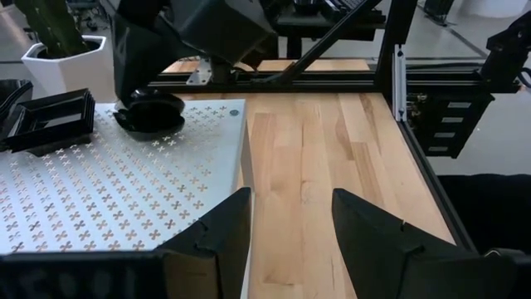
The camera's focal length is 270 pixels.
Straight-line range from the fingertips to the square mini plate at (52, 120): 0.263 metres.
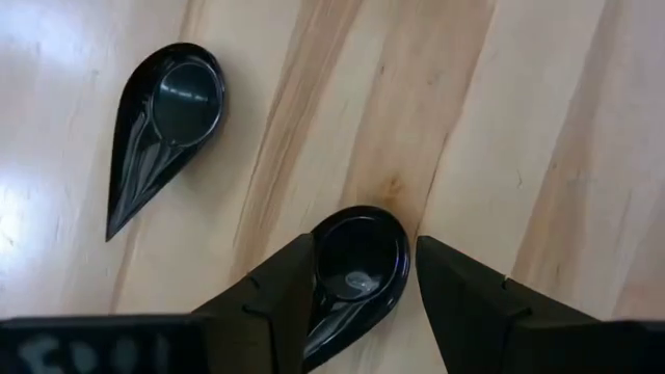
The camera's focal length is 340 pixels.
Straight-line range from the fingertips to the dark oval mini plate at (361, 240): 0.041 metres.
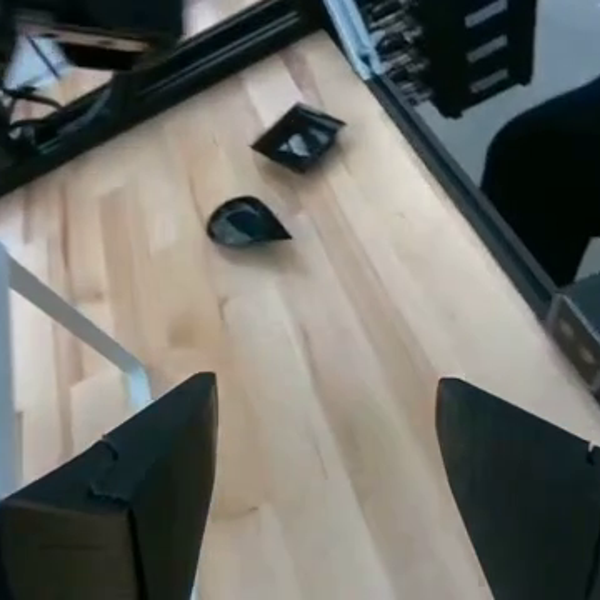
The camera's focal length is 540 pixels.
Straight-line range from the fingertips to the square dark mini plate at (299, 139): 0.379 metres.
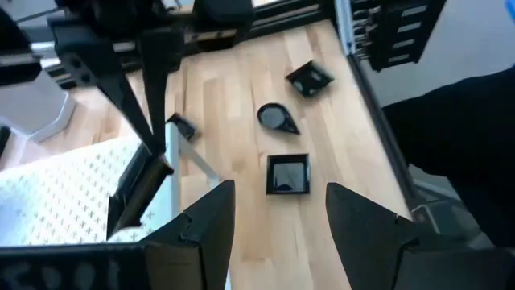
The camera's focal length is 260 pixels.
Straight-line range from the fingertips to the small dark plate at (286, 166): 0.290 metres.
